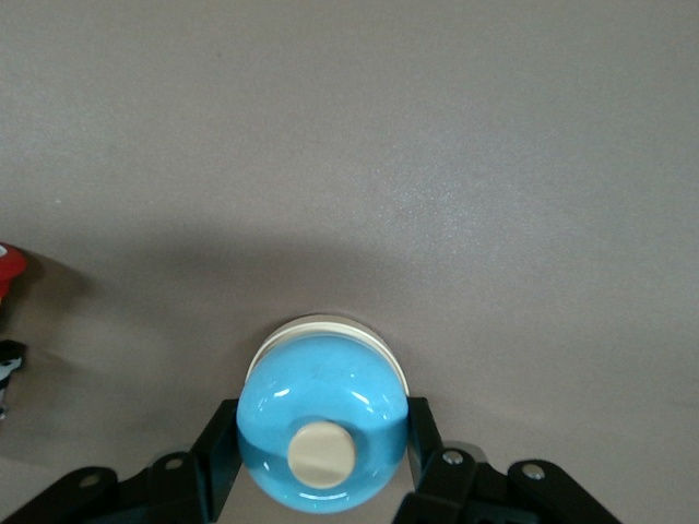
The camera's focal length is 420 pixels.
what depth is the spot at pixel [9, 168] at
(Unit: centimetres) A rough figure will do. ~15 centimetres.
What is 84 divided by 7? 12
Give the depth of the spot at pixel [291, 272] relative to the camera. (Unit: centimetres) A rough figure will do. ~16 centimetres.
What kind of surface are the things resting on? A plain, smooth greyish surface.
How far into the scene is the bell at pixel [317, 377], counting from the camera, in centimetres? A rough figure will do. ~13 centimetres.
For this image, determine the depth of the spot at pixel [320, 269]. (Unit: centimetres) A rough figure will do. ~16 centimetres.
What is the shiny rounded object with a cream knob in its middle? It looks like a desk bell.
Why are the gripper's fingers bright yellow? They aren't yellow; they're black.
